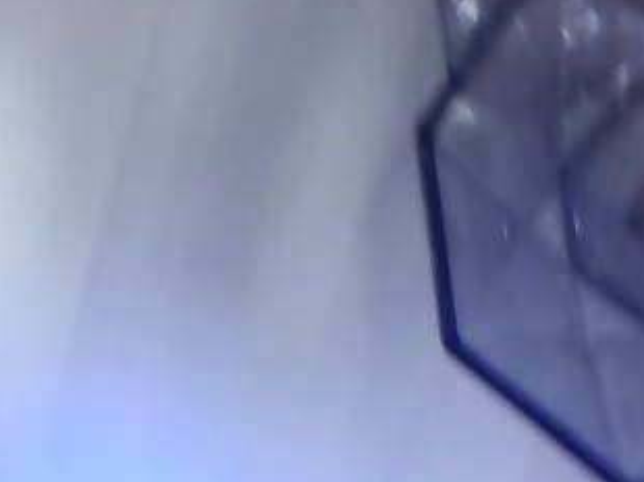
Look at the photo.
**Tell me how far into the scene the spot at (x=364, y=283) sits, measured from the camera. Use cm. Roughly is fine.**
25 cm

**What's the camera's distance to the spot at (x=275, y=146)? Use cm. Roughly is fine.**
25 cm

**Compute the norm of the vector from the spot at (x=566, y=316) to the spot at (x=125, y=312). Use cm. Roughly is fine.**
12 cm

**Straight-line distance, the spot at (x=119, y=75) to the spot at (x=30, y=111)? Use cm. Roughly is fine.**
3 cm

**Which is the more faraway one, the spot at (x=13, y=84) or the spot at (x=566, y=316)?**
the spot at (x=13, y=84)

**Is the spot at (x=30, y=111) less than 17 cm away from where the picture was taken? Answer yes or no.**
no

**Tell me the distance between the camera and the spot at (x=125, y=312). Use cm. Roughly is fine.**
27 cm

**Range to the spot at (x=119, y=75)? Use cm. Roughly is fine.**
27 cm

